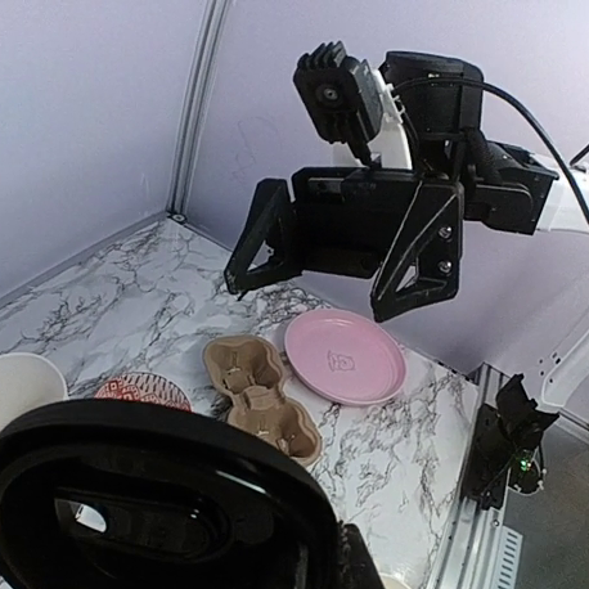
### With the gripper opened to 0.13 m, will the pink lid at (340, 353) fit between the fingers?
no

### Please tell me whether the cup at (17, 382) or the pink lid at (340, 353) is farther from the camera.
I'd go with the pink lid.

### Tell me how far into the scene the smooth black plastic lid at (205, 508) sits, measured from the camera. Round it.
0.08 m, roughly.

